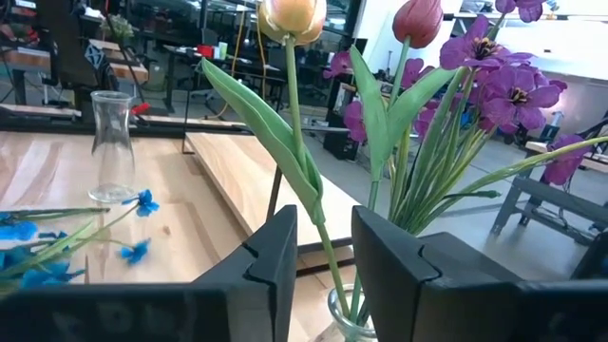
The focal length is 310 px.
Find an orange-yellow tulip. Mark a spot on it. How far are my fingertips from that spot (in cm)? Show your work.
Where the fingertips would meet: at (332, 220), depth ~ 10.9 cm
Orange-yellow tulip: at (288, 17), depth ~ 15.9 cm
Forward = object depth - fingertip depth = 15.9 - 10.9 = 5.0 cm
Right of the fingertips ~ -1.8 cm
Down from the fingertips ~ -9.6 cm
Distance = sqrt(forward**2 + right**2 + down**2) = sqrt(5.0**2 + (-1.8)**2 + (-9.6)**2) = 11.0 cm
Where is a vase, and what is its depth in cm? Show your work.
Position in the image: (112, 150)
Edges: (112, 91), (112, 202)
Size in the image = 202 - 91 = 111 px
True size ~ 15.2 cm
Distance from the camera = focal length * true size / size in the image = 310 * 15.2 / 111 = 42.5 cm
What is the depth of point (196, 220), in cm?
42.4
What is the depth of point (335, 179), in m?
3.005
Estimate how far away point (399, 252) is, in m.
0.071
